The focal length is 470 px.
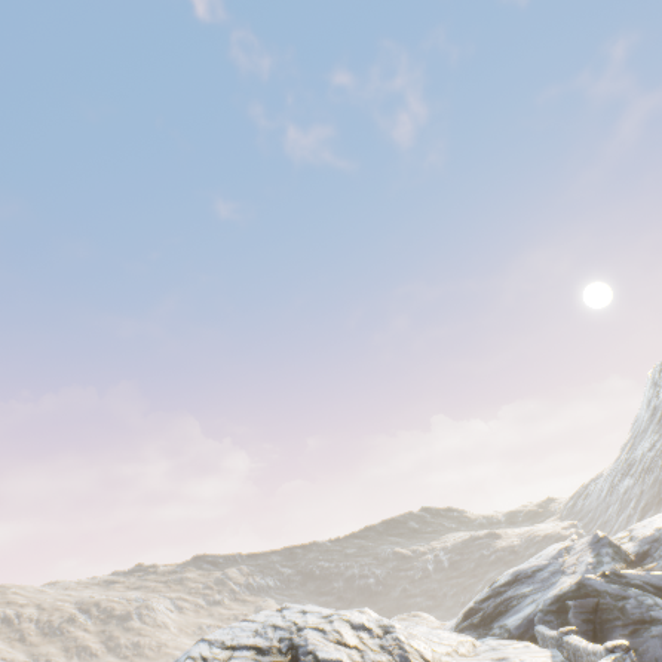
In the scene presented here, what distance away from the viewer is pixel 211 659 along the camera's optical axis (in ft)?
56.9

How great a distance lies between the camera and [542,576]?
28.3 metres

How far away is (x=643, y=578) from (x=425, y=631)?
1186 cm

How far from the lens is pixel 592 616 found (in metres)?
20.9

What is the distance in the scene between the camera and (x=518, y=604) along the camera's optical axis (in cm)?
2769

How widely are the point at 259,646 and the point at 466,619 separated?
63.1ft

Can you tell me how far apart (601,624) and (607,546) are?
886 cm

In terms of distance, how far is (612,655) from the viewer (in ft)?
40.8

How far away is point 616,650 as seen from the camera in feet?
41.1

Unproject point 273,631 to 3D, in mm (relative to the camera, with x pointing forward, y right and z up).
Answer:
(19865, -2285, -12828)

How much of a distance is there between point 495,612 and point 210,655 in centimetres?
1988

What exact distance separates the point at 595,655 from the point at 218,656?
13.2 meters

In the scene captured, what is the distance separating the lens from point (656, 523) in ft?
107

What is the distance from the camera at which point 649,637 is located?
18.6 metres

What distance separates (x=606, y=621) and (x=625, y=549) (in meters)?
11.2

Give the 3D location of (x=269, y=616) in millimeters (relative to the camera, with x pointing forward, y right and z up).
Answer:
(22599, -2806, -13853)

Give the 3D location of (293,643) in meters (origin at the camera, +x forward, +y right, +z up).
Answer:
(18.39, -1.37, -12.39)

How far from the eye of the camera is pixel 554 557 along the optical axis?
97.7 ft
